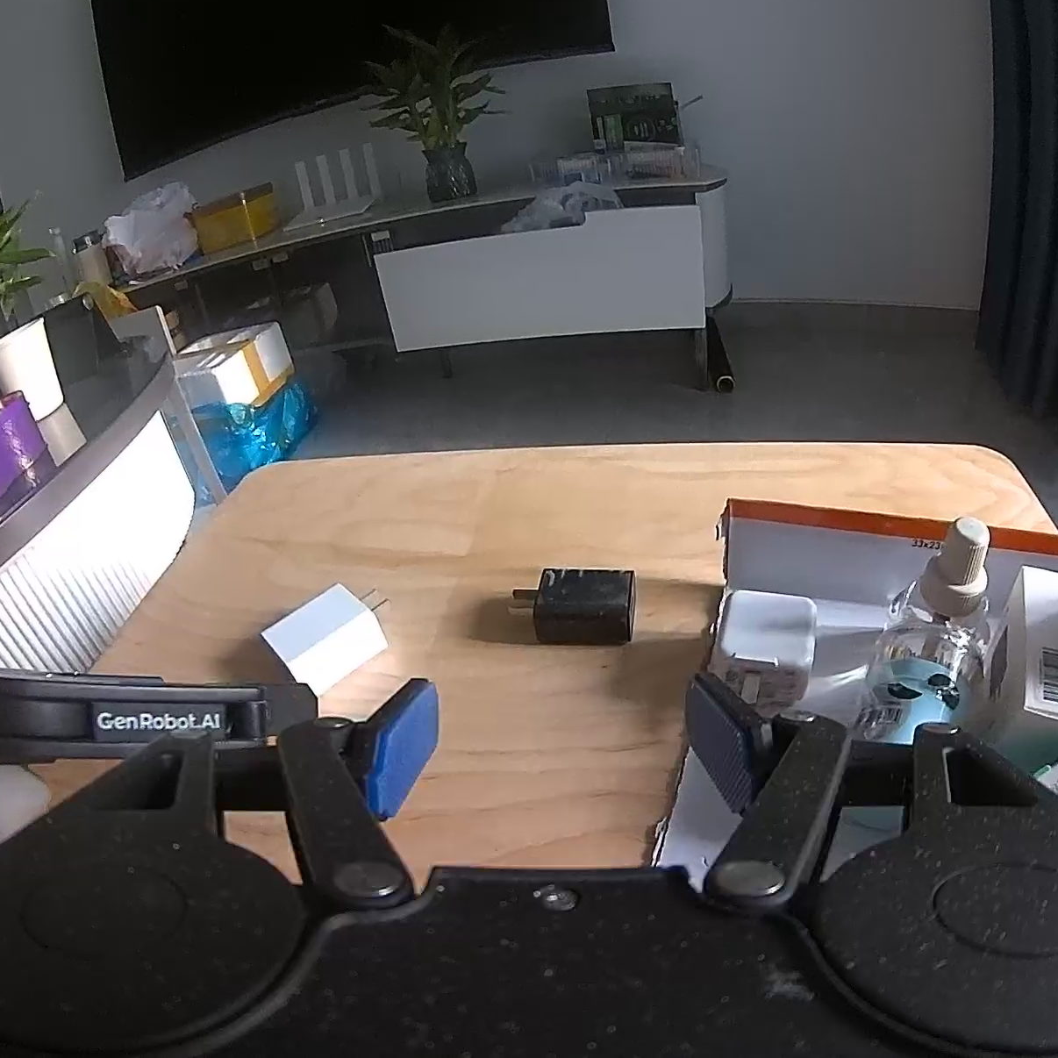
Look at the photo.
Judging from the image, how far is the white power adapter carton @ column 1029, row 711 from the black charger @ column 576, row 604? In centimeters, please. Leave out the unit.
19.6
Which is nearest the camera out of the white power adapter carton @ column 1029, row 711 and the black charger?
white power adapter carton
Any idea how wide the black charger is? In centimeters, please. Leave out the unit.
3.6
